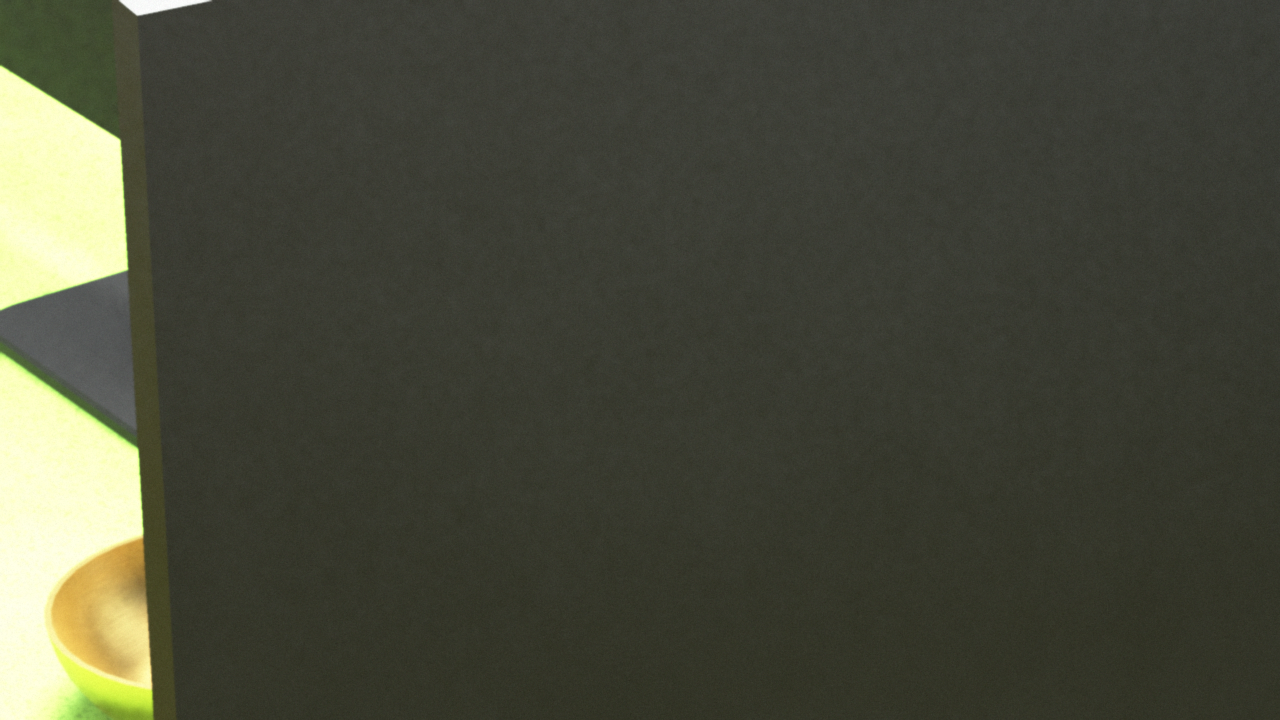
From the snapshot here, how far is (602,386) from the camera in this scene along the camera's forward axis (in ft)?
5.245

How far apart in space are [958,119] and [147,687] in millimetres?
552

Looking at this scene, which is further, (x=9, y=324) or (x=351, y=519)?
(x=9, y=324)

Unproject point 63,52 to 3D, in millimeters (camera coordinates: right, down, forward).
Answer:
(-297, -158, 2454)

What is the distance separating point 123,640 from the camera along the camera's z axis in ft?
6.981

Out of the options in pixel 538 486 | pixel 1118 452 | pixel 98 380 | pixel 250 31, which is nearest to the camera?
pixel 250 31

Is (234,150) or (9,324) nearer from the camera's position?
(234,150)

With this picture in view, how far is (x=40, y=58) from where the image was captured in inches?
97.50

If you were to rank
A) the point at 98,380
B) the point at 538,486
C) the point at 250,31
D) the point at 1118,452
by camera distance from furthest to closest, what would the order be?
the point at 98,380
the point at 1118,452
the point at 538,486
the point at 250,31

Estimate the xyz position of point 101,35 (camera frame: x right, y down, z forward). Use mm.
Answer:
(-273, -164, 2415)

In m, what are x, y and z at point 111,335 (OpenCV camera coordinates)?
(-0.268, -0.012, 2.421)

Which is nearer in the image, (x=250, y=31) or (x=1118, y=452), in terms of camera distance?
(x=250, y=31)

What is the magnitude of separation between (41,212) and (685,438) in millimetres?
1018

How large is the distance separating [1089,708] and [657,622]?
203mm

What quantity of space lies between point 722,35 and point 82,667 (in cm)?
59.1

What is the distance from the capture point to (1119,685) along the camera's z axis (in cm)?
177.2

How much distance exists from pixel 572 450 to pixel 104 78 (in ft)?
2.875

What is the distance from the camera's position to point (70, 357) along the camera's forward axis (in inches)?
94.43

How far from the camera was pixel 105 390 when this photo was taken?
2.366 m

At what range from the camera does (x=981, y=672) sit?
1.735m

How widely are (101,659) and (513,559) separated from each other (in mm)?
544

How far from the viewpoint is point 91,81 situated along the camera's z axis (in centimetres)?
243.7

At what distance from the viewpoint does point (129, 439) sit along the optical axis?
2331mm
